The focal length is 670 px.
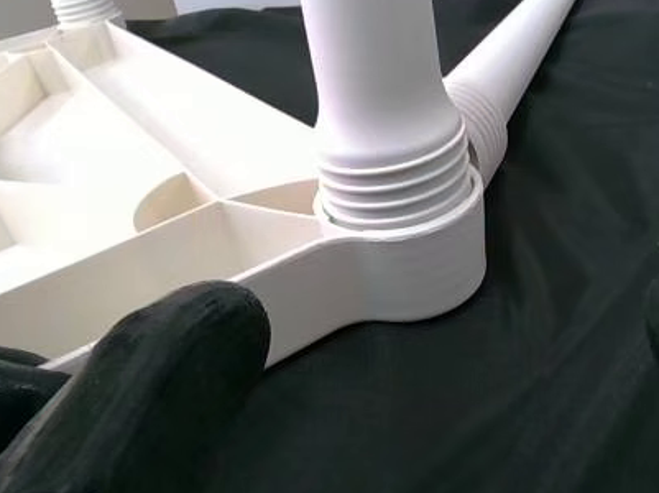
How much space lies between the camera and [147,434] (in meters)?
0.068

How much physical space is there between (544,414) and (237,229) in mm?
115

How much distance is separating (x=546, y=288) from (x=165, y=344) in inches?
5.67

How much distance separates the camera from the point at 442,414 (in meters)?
0.163

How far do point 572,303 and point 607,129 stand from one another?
128 millimetres

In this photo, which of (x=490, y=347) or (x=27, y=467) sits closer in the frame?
(x=27, y=467)

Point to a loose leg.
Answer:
(526,41)

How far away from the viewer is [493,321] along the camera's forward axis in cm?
18.8

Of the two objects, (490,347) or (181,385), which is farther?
(490,347)

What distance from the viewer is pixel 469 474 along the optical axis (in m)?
0.145

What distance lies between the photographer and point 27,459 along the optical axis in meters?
0.064

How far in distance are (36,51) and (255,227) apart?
28.4 centimetres

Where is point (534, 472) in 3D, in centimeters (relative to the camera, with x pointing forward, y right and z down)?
(14.1, 4.5, 4.9)

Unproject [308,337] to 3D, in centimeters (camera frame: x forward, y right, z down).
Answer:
(19.7, -0.6, 2.7)

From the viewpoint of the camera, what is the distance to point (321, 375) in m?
0.184

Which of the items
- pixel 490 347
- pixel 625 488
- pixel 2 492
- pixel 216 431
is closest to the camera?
pixel 2 492

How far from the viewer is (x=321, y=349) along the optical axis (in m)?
0.191

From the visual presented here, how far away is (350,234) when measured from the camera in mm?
187
